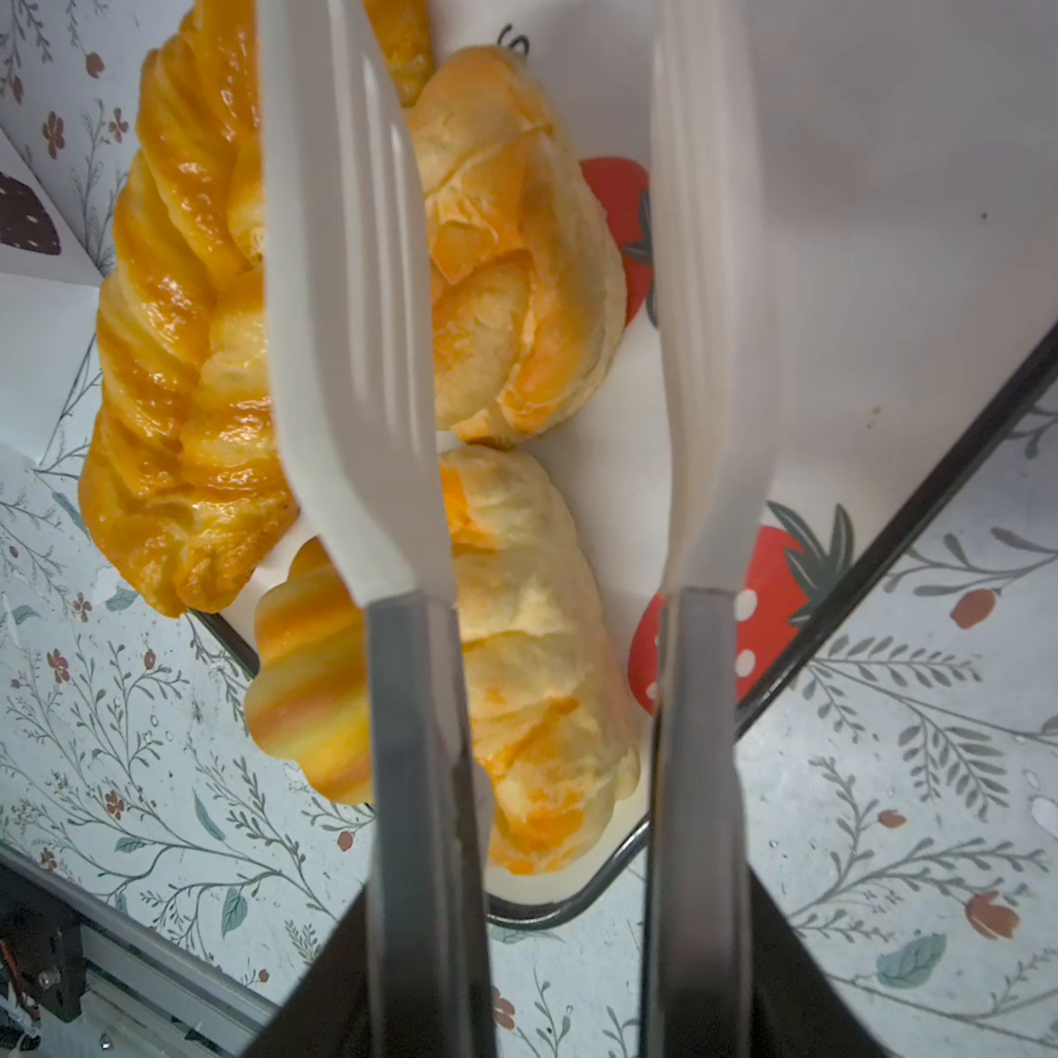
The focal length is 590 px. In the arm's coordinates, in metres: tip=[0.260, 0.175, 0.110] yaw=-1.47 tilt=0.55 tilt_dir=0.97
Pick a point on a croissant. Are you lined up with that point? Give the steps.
Croissant: at (541, 659)
Spot straight below the gripper: (692, 652)
Error right in the picture ≈ -0.029 m
Error up in the picture ≈ 0.007 m
Picture right, in the arm's axes = (cos(yaw), sin(yaw)) = (cos(-1.47), sin(-1.47)) = (0.101, -0.995)
Picture up, in the arm's axes = (-sin(yaw), cos(yaw)) = (0.995, 0.101)
Move = error right × picture right + error up × picture up = -0.029 × (0.101, -0.995) + 0.007 × (0.995, 0.101) = (0.004, 0.030) m
Target = tip + move = (0.260, 0.175) + (0.004, 0.030) = (0.264, 0.205) m
Distance to move = √(0.004² + 0.030²) = 0.030 m
Lined up (within 0.02 m)? 0.030 ≥ 0.02, so no
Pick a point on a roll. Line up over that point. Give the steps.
Roll: at (521, 248)
Spot straight below the gripper: (692, 652)
Error right in the picture ≈ -0.033 m
Error up in the picture ≈ 0.103 m
Picture right, in the arm's axes = (cos(yaw), sin(yaw)) = (cos(-1.47), sin(-1.47)) = (0.101, -0.995)
Picture up, in the arm's axes = (-sin(yaw), cos(yaw)) = (0.995, 0.101)
Move = error right × picture right + error up × picture up = -0.033 × (0.101, -0.995) + 0.103 × (0.995, 0.101) = (0.099, 0.043) m
Target = tip + move = (0.260, 0.175) + (0.099, 0.043) = (0.359, 0.218) m
Distance to move = √(0.099² + 0.043²) = 0.108 m
Lined up to begin with (within 0.02 m)? 0.108 ≥ 0.02, so no
